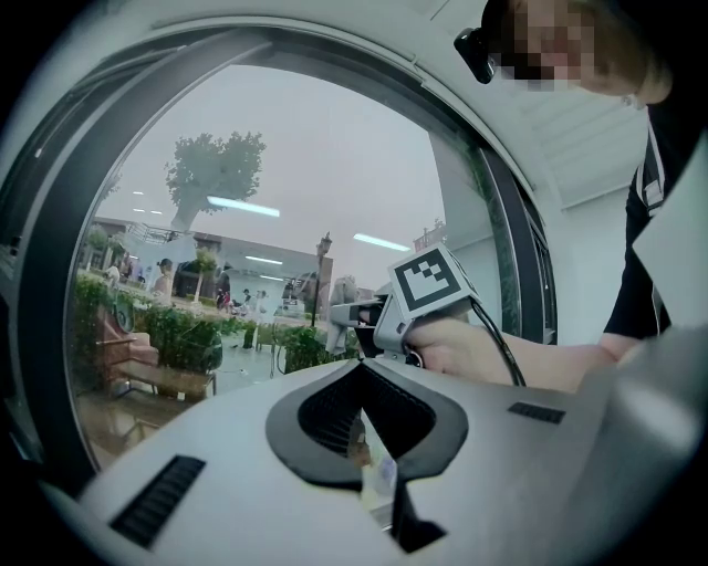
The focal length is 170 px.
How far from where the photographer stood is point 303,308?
1.707 feet

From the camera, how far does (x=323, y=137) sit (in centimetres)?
57.8

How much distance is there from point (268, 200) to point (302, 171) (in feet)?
0.56

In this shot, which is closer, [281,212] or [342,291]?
[342,291]

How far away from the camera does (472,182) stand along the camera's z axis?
933mm

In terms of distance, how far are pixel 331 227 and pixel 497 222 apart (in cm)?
101.0

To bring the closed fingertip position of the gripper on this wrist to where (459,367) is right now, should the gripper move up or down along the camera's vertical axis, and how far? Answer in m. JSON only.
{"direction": "down", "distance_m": 0.032}

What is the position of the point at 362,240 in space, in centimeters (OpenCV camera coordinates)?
(2.1, -15.0, 60.1)

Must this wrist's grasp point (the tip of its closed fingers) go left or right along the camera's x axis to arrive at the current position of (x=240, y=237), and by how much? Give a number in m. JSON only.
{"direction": "left", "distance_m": 0.382}

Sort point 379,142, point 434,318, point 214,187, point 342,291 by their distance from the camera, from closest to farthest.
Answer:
1. point 434,318
2. point 342,291
3. point 214,187
4. point 379,142

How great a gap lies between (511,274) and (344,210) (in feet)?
3.09

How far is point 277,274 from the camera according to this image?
19.71 inches

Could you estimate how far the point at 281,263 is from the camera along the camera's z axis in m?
0.51

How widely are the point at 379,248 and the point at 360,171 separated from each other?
13.13 inches

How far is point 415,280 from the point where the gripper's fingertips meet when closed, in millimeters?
89

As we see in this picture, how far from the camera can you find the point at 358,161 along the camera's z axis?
61.8 centimetres

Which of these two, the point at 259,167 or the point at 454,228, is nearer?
the point at 259,167

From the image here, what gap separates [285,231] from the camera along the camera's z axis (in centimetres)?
51.1

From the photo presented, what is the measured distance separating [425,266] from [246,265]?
20.52 inches

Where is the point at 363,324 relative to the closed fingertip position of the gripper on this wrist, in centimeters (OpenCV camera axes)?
(0.1, 0.1, 9.5)

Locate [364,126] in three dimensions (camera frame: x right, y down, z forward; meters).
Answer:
(0.039, -0.767, 0.651)

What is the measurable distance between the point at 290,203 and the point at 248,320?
1.326ft

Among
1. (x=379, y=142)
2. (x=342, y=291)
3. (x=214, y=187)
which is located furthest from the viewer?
(x=379, y=142)

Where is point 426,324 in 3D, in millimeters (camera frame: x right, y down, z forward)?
(68, 42, 154)

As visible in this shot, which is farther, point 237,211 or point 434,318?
point 237,211

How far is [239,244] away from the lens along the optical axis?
18.37 inches

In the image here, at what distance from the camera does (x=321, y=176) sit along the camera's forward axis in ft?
1.85
